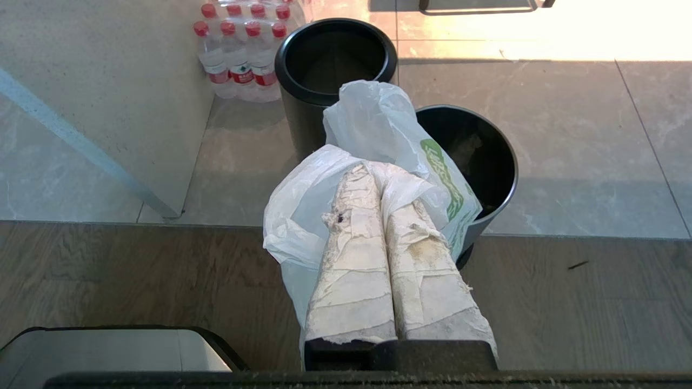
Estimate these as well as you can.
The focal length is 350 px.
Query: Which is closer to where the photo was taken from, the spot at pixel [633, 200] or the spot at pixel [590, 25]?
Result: the spot at pixel [633, 200]
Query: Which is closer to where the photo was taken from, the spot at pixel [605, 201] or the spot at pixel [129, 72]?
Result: the spot at pixel [129, 72]
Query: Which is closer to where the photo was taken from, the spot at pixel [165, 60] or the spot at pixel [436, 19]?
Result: the spot at pixel [165, 60]
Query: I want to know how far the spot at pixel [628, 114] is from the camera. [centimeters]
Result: 90.3 cm
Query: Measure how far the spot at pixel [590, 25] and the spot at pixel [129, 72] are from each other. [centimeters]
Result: 125.9 cm
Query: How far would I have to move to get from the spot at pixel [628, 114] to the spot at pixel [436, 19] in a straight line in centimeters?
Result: 60.0 cm
